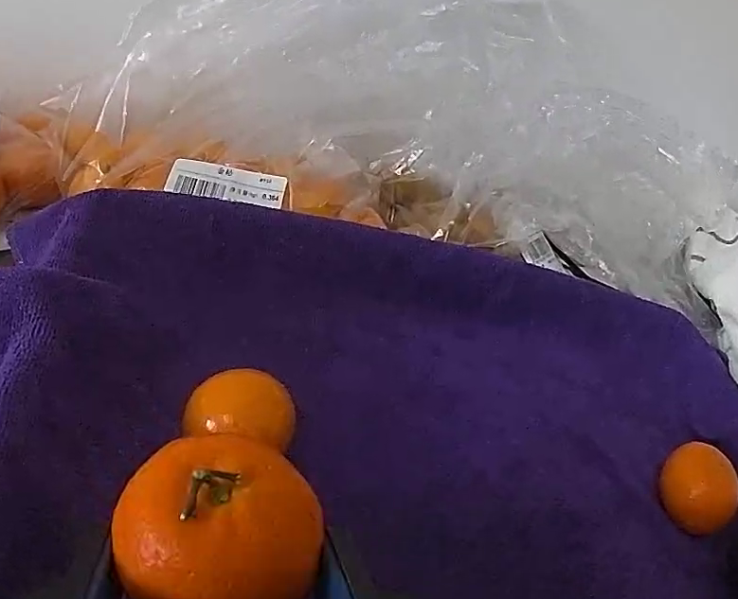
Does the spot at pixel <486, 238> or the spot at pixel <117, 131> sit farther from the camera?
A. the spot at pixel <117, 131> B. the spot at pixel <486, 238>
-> B
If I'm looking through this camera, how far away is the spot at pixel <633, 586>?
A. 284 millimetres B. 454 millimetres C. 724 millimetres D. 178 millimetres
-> D
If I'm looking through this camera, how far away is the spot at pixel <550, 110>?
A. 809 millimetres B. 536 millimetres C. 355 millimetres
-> C
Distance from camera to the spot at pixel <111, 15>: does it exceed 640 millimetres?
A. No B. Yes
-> A
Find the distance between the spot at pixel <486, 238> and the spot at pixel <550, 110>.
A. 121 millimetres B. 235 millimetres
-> A
